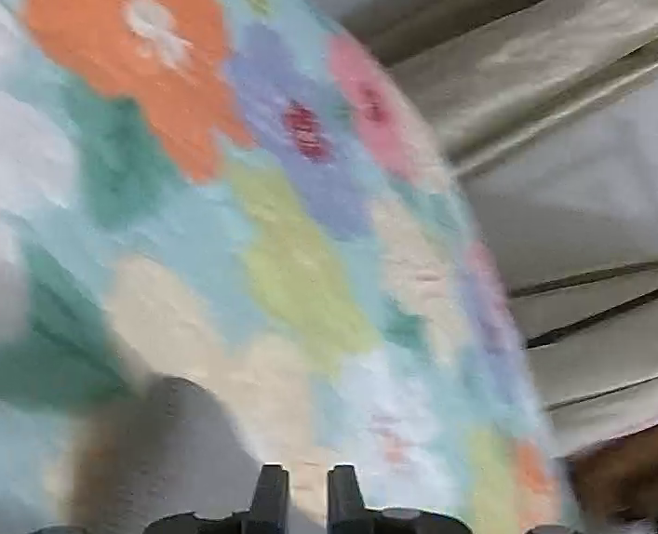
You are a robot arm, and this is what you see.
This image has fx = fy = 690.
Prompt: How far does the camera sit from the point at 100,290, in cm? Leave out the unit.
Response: 21.5

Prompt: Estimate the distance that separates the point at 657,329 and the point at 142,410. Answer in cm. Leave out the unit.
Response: 99.0

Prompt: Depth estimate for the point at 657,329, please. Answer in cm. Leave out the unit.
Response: 101.2

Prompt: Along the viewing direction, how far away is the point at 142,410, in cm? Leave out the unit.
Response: 20.7

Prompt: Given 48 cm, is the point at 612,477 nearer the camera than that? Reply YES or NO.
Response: NO

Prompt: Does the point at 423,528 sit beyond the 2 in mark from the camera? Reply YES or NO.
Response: YES

